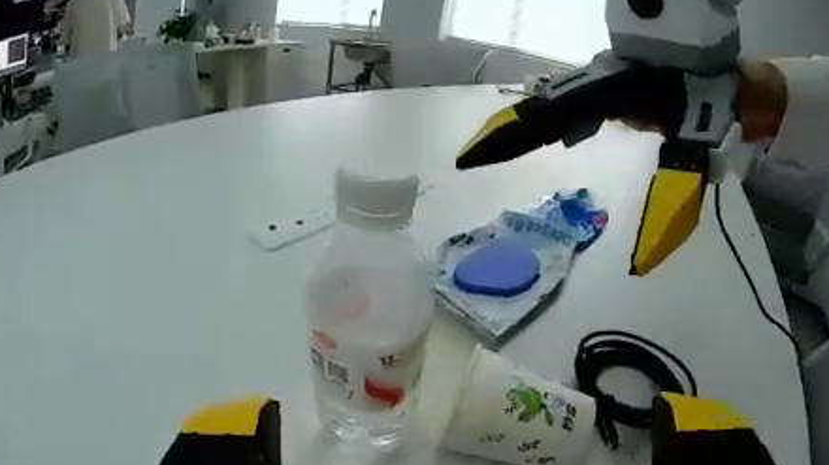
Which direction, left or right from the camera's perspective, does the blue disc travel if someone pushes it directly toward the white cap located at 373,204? left
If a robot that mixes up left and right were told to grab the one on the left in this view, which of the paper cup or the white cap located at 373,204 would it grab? the paper cup
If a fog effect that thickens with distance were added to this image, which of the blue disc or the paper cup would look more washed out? the blue disc
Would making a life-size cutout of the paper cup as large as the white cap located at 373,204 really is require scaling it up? no
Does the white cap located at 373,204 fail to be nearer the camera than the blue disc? no
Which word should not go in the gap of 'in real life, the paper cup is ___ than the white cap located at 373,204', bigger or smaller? smaller
